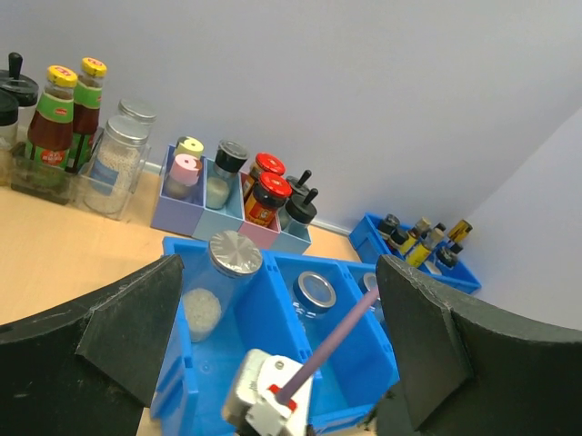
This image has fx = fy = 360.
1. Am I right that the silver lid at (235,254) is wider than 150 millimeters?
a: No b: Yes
a
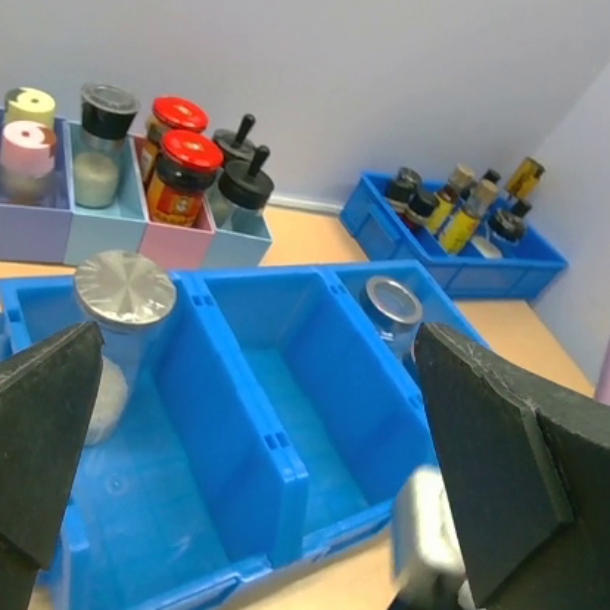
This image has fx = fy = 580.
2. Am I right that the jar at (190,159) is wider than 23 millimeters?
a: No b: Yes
b
